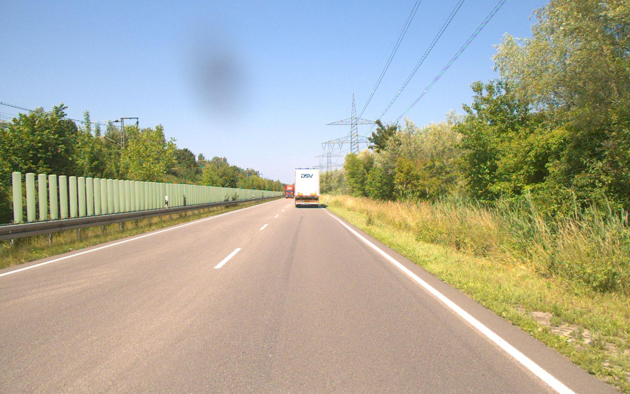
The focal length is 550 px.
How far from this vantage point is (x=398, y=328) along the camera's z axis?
6276 mm

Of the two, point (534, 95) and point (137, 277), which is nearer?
point (137, 277)

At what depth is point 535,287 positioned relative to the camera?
8.90 m

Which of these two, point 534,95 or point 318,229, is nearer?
point 534,95

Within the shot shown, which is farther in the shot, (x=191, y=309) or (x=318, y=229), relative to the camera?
(x=318, y=229)

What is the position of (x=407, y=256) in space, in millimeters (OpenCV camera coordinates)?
(2230, 1362, 13302)

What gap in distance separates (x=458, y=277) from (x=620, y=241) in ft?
8.64

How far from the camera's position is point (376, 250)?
14.9 meters

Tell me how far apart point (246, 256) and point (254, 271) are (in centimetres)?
258

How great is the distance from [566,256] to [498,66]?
13.3 m

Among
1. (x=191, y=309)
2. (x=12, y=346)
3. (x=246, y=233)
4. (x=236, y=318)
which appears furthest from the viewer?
(x=246, y=233)

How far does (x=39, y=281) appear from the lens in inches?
382

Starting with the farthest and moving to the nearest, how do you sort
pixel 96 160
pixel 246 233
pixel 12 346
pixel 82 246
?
pixel 96 160
pixel 246 233
pixel 82 246
pixel 12 346

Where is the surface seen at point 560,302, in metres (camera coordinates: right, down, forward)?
(3.59, 1.47, 8.07)

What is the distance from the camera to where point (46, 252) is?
1367 cm

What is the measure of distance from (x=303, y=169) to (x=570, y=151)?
42657 mm

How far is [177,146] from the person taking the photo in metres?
37.1

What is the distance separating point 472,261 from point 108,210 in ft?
44.1

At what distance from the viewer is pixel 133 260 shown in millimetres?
12735

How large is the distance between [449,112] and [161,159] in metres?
22.8

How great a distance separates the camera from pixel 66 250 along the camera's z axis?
1437 cm

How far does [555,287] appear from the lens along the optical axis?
9070mm

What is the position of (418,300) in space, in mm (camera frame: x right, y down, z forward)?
(1479, 1419, 7914)
